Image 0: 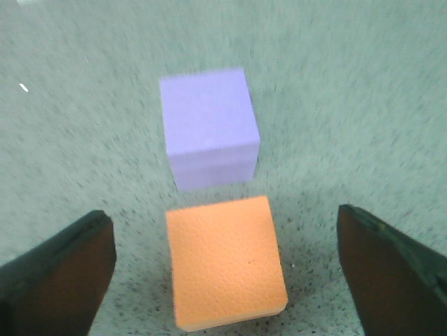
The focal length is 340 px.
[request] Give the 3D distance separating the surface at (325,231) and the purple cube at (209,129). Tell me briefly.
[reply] 11.5 centimeters or so.
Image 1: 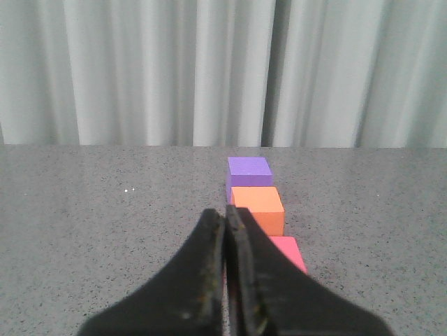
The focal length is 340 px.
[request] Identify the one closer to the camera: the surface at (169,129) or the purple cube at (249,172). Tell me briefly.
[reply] The purple cube at (249,172), I think.
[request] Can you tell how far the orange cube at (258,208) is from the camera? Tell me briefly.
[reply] Around 41.2 centimeters.
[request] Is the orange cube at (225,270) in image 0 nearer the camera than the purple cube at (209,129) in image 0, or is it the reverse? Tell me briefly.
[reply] The orange cube is closer to the camera.
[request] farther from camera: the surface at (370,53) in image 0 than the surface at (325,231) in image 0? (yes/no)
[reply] Yes
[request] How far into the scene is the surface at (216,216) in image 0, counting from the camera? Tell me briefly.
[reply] About 19.3 centimeters.
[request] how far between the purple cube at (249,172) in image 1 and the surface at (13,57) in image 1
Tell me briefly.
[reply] The distance is about 48.8 centimeters.
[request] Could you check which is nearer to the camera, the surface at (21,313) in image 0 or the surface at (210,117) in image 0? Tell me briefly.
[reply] The surface at (21,313) in image 0, by the look of it.
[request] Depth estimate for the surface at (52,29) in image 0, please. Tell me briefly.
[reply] Around 34.9 centimeters.
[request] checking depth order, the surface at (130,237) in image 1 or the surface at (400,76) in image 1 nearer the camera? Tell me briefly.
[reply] the surface at (130,237) in image 1
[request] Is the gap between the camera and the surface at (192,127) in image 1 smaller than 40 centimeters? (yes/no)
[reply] No
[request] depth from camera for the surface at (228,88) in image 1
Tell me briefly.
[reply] The camera is 70.4 centimeters from the surface at (228,88) in image 1.
